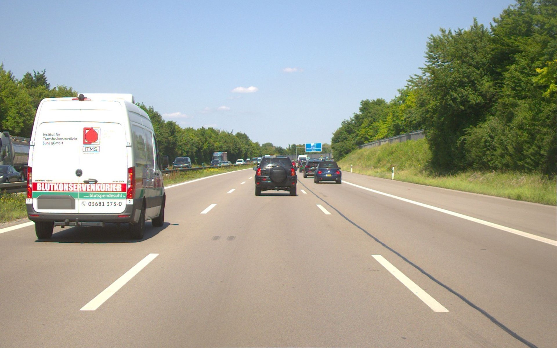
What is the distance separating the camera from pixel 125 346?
26.4ft

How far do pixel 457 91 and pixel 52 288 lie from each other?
59064 mm

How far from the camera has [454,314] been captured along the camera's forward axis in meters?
9.90

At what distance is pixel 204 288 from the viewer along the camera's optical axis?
1155 centimetres

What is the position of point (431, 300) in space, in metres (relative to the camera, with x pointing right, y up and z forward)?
(1.69, -1.41, 10.84)

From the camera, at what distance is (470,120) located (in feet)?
225

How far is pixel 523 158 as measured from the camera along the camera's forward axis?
54.3 metres

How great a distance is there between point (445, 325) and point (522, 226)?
14.3m

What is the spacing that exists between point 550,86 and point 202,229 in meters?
38.0

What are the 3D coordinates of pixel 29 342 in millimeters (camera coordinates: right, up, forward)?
(-2060, -1426, 8295)

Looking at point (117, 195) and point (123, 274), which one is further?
point (117, 195)

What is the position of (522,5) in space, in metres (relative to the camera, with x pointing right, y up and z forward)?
(14.97, 9.96, 60.53)

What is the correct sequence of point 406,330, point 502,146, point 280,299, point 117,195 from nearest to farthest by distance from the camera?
point 406,330, point 280,299, point 117,195, point 502,146

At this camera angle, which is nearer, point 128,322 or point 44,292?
point 128,322

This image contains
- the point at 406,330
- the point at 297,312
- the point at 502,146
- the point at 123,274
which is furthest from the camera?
the point at 502,146

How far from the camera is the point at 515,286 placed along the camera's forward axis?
12.3 metres

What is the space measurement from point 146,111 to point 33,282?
7.59 meters

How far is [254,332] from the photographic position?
8.65 m

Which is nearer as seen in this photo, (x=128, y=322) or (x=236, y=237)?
(x=128, y=322)

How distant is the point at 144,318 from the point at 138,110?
29.5 ft

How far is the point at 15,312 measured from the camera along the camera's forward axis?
32.2ft

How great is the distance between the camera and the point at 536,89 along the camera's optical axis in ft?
182

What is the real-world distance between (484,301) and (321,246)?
267 inches
